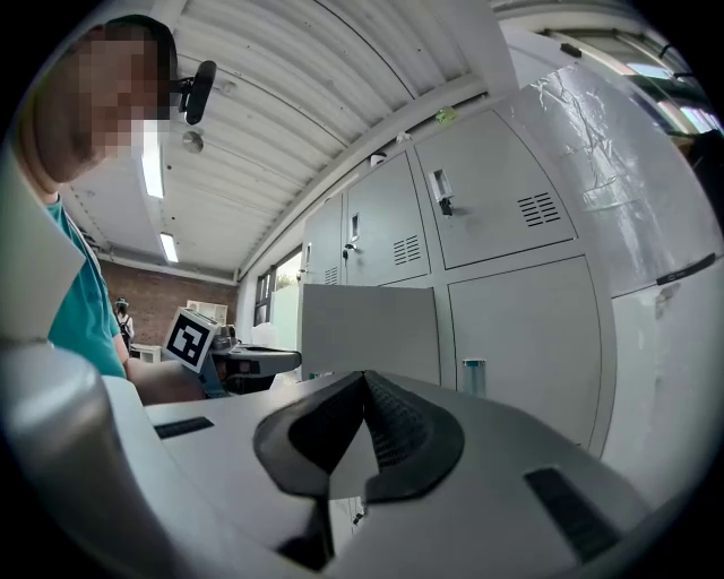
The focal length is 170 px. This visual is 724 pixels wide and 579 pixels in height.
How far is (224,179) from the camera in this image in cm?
144.0

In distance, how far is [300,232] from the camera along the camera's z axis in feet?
7.427

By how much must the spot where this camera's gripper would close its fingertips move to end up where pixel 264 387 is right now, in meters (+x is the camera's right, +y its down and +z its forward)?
(-0.143, 0.096, 0.107)

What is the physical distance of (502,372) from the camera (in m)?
0.223

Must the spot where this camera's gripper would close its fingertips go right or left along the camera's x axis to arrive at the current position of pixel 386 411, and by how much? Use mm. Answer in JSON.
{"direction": "right", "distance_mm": 18}

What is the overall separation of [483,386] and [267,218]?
285.0cm

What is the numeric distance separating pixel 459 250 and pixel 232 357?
0.422 m

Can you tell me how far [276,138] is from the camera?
116.8 cm

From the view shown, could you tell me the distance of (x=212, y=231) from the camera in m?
2.231

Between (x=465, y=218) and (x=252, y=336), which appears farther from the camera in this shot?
(x=252, y=336)

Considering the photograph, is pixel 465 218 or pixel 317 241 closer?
pixel 465 218

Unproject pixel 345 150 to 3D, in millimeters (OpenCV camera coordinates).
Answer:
(-179, -1312, 1377)

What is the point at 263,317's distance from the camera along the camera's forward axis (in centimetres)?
314.4

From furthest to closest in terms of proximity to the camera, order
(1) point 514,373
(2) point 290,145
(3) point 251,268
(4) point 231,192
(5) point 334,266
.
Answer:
1. (3) point 251,268
2. (4) point 231,192
3. (2) point 290,145
4. (5) point 334,266
5. (1) point 514,373

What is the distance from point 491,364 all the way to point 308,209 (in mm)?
2149

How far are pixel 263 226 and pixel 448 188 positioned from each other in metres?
2.830

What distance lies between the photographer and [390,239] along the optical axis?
0.439 metres

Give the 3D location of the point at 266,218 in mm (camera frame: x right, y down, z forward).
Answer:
(-1452, -1024, 2236)

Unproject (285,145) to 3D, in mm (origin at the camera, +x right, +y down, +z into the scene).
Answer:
(-744, -1348, 1254)

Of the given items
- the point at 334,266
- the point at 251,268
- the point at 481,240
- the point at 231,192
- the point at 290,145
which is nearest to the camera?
the point at 481,240

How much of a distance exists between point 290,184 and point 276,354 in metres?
2.124

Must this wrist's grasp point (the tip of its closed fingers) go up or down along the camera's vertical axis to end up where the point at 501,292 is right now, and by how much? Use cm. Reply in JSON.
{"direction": "up", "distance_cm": 4.5}

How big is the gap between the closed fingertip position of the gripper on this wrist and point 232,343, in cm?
22.2

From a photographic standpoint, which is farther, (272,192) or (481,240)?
(272,192)

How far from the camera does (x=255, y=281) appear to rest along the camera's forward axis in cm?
336.9

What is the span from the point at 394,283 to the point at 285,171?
6.321 feet

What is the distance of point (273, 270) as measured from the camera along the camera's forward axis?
3.172m
